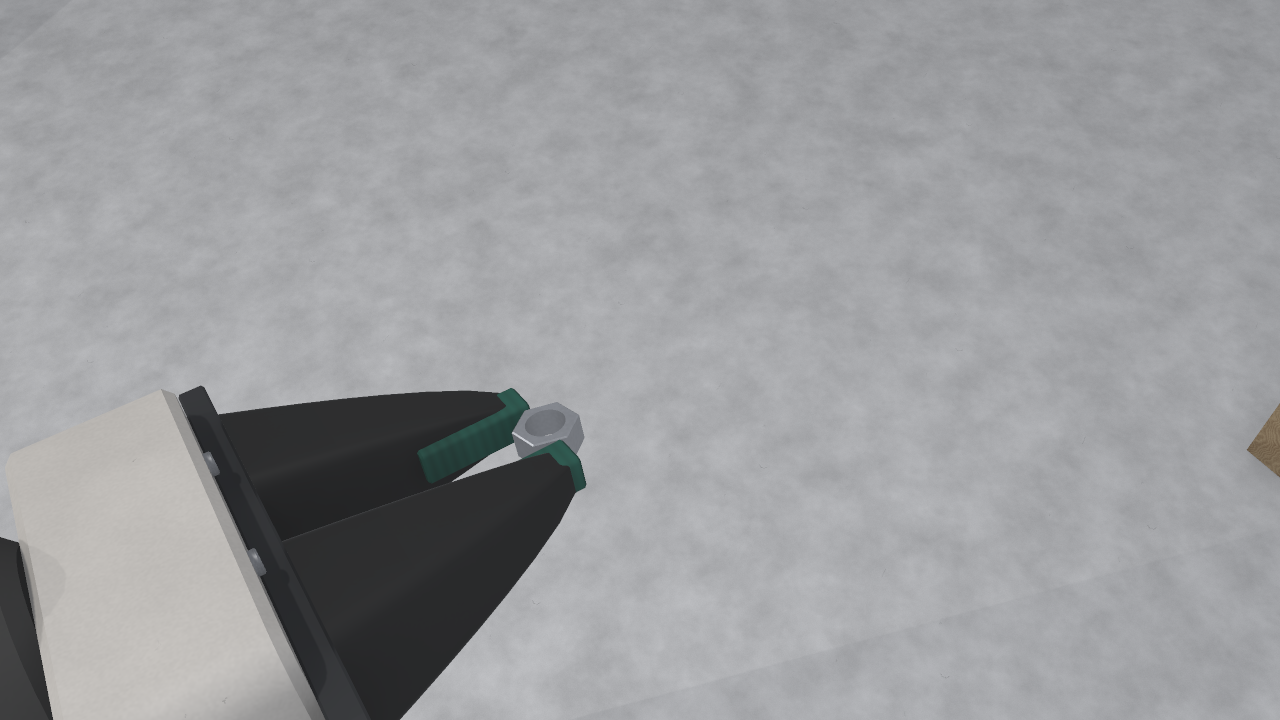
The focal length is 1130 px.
Range to the nut @ (546, 424)?
[A] 38.0 cm
[B] 58.7 cm
[C] 24.6 cm
=> C
Camera-to-point at (650, 615) range?
[A] 62.7 cm
[B] 127.1 cm
[C] 15.3 cm
[D] 31.0 cm
=> B
Please estimate how far the nut @ (546, 424) lies from the point at (247, 530).
[A] 11.8 cm
[B] 21.2 cm
[C] 6.5 cm
=> C
Compare the depth of the point at (658, 517) and the point at (119, 10); which is closer to the camera?
[A] the point at (119, 10)
[B] the point at (658, 517)
=> B
